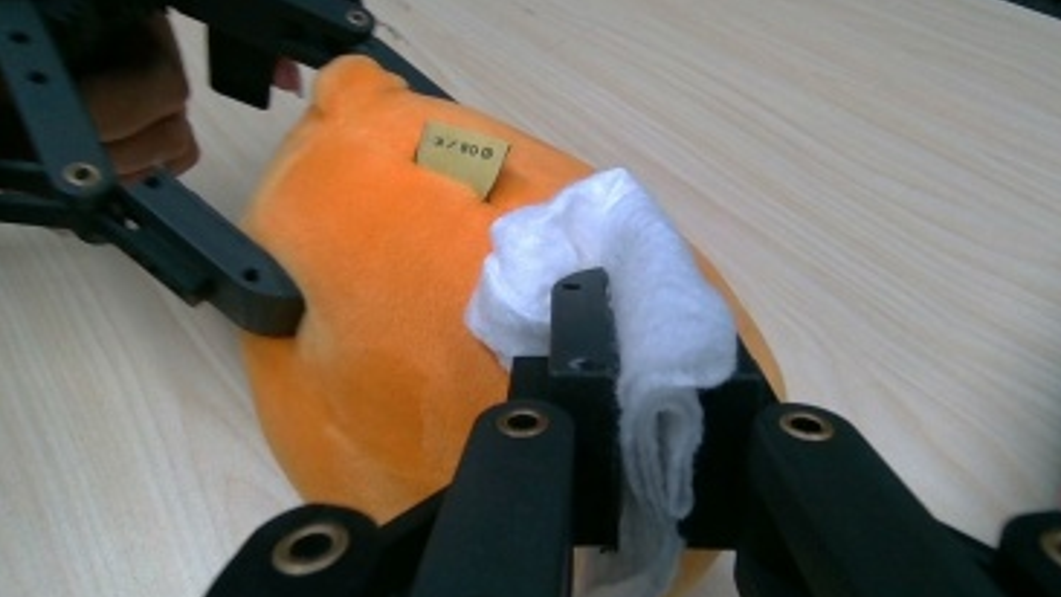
If the camera were focused on the small yellow tag @ column 462, row 157, would switching to the white wipe mean focusing farther away?
1. no
2. yes
1
If the white wipe is struck on the side facing toward the small yellow tag @ column 462, row 157, which way does it get knocked from the camera's view, left or right?
1. left
2. right
2
Horizontally in the camera view, the space between the small yellow tag @ column 462, row 157 and the white wipe lies on which side of the small yellow tag @ column 462, row 157, left or right?
1. right
2. left
1
If a gradient fades the image to black at its top edge, which of the white wipe or the small yellow tag @ column 462, row 157 would be dimmed more?
1. the white wipe
2. the small yellow tag
2
